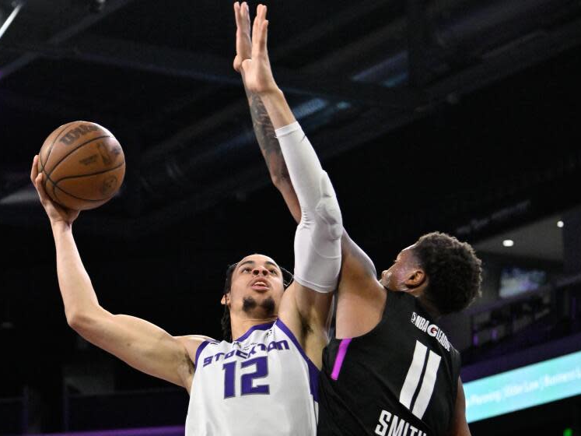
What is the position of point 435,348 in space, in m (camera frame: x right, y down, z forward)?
(0.43, 0.38, 6.04)

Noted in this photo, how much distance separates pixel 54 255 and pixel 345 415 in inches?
737

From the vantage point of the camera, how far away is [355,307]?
5789 millimetres

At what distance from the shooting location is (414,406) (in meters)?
5.84

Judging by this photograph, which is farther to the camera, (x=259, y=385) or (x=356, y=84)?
(x=356, y=84)

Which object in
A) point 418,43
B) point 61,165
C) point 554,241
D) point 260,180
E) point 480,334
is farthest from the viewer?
point 554,241

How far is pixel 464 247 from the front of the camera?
6.20 metres

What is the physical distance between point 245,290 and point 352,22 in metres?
11.1

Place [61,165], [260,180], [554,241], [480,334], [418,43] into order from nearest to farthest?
[61,165]
[418,43]
[260,180]
[480,334]
[554,241]

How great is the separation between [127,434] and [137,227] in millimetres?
2278

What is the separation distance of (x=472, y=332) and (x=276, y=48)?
7.13 m

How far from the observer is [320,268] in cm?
584

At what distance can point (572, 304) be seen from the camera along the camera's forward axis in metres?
23.1

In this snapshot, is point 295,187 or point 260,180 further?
point 260,180

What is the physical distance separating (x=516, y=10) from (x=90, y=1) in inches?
142

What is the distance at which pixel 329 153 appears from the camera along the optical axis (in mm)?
19039

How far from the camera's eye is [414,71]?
16848 millimetres

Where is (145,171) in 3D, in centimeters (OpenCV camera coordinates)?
(-145, -46, 2053)

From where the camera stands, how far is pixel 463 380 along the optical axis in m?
22.5

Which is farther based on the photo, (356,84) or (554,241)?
(554,241)

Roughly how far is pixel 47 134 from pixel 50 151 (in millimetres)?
14348

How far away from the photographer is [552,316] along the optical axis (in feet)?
77.0

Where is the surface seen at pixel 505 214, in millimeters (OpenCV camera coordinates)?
(2413, -39, 23104)
